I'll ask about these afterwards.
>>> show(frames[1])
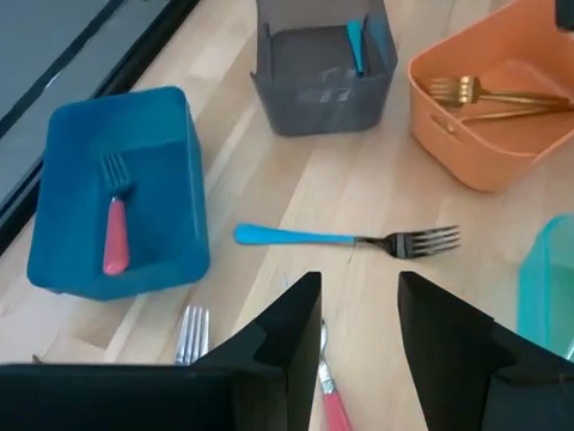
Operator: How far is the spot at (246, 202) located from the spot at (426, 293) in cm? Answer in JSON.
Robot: {"estimate_cm": 31.3}
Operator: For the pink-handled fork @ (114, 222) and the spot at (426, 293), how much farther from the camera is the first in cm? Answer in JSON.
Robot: {"estimate_cm": 25.0}
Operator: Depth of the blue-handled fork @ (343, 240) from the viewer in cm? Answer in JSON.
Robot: {"estimate_cm": 35.4}
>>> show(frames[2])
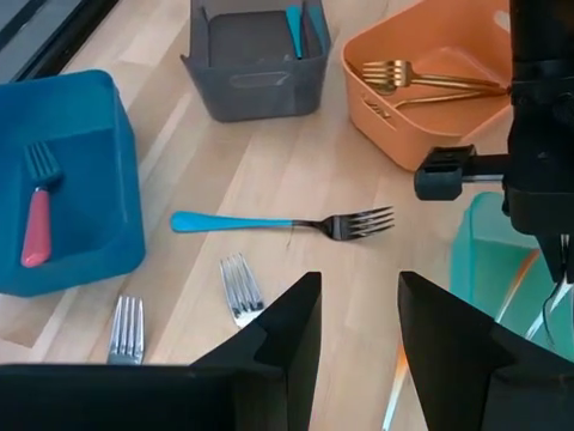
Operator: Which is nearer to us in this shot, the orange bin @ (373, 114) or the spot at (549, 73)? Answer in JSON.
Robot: {"estimate": "spot at (549, 73)"}
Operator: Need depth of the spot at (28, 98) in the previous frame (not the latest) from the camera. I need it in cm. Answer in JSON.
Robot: {"estimate_cm": 168.8}
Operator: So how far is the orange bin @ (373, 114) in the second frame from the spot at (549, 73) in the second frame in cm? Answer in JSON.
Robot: {"estimate_cm": 17.8}
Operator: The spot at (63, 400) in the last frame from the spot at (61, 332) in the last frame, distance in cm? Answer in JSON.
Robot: {"estimate_cm": 34.3}
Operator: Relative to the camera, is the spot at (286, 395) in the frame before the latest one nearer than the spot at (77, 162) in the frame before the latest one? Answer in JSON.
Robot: {"estimate": true}
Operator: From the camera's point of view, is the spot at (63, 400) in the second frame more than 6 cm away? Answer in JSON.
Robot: {"estimate": false}
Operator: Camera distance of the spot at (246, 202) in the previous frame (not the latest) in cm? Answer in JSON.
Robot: {"estimate_cm": 39.0}
